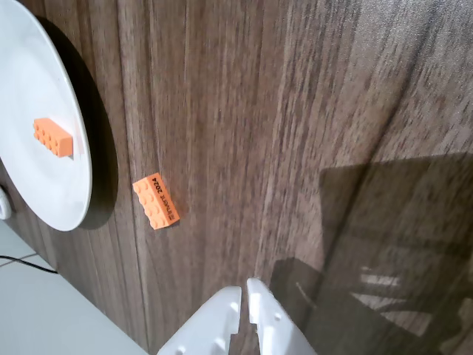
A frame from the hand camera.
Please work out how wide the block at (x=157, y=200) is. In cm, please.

Roughly 2.0 centimetres.

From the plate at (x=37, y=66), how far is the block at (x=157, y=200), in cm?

Roughly 15.6 centimetres.

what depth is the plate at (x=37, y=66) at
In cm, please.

Roughly 20.6 centimetres.

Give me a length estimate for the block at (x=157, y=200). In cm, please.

Roughly 3.5 centimetres.

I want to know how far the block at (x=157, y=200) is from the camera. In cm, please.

Roughly 16.3 centimetres.

